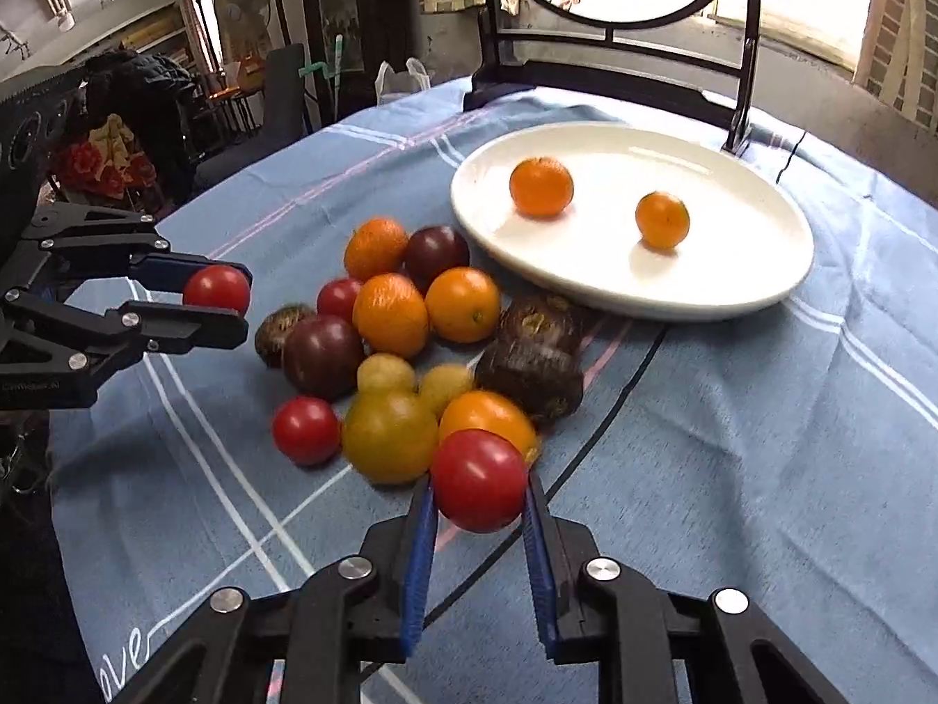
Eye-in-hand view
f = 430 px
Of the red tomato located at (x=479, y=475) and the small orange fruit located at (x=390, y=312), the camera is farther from the small orange fruit.
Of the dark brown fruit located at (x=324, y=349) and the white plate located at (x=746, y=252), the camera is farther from the white plate.
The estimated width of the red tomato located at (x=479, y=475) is 0.027 m.
